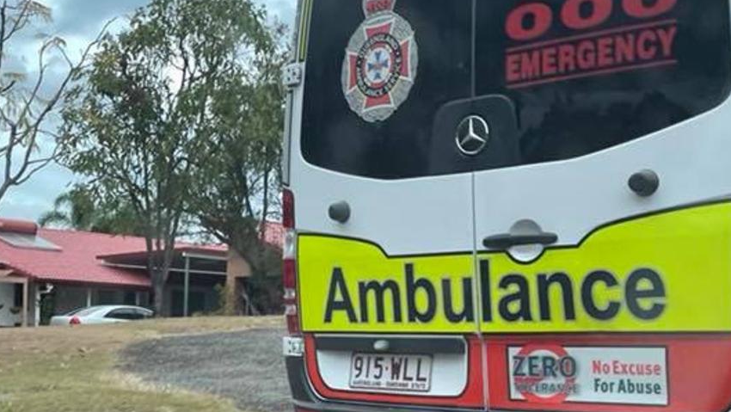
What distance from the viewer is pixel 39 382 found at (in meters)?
12.1

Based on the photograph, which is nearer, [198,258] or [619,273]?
[619,273]

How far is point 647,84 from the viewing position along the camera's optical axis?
13.4ft

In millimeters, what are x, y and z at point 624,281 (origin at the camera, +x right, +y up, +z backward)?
(964, -281, -4150)

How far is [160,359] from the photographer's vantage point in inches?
584

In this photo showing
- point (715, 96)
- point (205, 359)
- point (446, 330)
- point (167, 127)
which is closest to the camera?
point (715, 96)

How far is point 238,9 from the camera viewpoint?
114 ft

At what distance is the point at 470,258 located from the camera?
15.1 feet

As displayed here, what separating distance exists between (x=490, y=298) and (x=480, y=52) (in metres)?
1.02

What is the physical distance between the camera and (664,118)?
159 inches

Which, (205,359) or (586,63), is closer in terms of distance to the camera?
(586,63)

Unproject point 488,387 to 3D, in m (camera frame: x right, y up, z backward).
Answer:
(0.50, -0.75, -4.59)

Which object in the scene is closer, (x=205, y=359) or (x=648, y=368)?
(x=648, y=368)

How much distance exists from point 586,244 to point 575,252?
0.20 feet

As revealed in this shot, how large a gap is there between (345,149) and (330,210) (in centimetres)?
29

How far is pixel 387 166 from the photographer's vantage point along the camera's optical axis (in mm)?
4940

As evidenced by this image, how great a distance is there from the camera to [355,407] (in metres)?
5.09

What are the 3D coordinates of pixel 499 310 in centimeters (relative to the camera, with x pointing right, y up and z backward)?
(54, -42, -452)

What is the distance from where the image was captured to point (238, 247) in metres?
38.5

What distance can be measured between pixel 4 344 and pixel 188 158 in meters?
17.4

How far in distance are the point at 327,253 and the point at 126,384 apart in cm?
736

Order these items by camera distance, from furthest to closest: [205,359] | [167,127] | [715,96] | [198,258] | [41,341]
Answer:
[198,258], [167,127], [41,341], [205,359], [715,96]

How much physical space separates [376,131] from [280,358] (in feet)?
30.2
